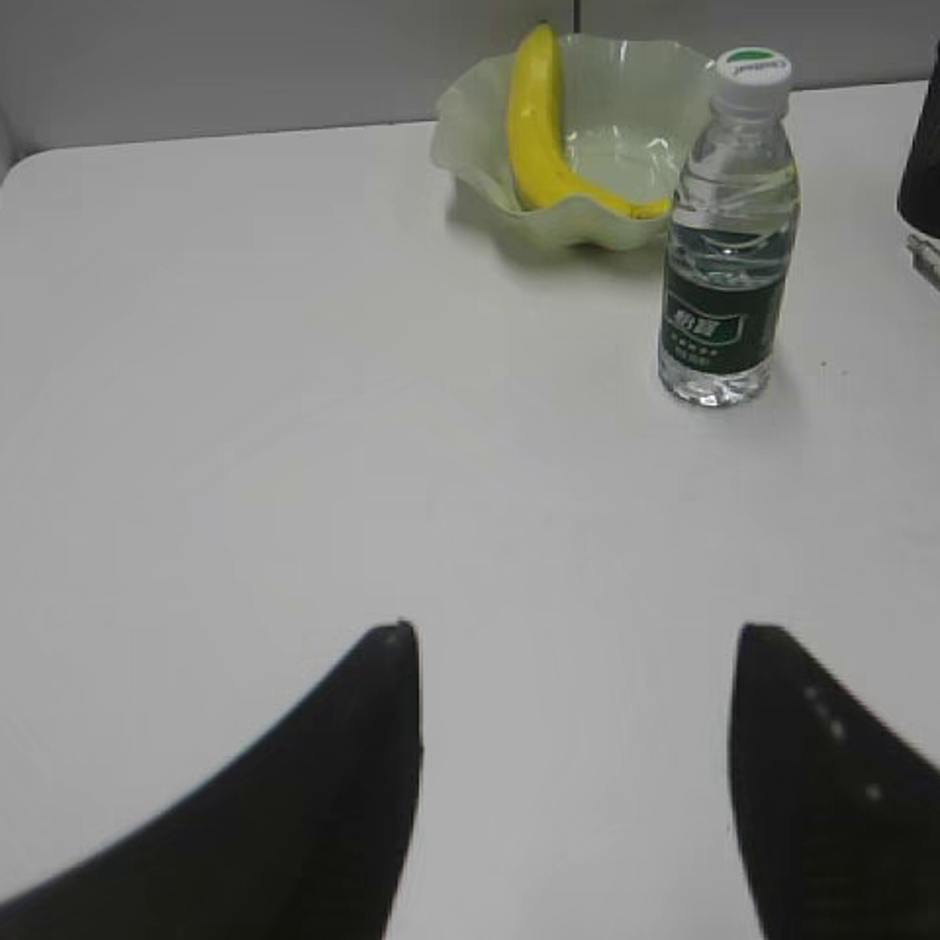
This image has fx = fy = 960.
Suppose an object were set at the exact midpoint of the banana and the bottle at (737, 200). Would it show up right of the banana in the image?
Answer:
Yes.
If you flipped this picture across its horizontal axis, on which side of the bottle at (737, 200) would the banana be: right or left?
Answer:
Left.
